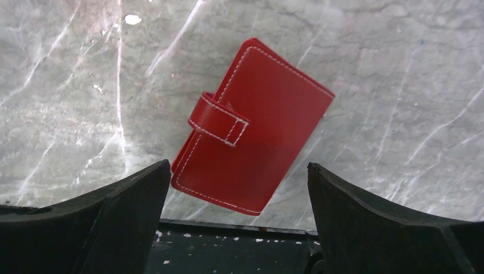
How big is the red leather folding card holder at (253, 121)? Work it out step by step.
True size ≈ 10.4 cm
Opposite edges: (202, 199), (288, 63)
Size in the image = √((288 - 202)² + (199 - 63)²) = 161 px
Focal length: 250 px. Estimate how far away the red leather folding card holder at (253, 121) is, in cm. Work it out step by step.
Depth = focal length · true size / size in the image = 250 · 10.4 / 161 = 16.1 cm
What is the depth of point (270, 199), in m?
0.20
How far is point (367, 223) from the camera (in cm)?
7.4
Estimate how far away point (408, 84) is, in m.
0.20
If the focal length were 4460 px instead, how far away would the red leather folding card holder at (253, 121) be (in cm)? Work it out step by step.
Depth = focal length · true size / size in the image = 4460 · 10.4 / 161 = 288.1 cm
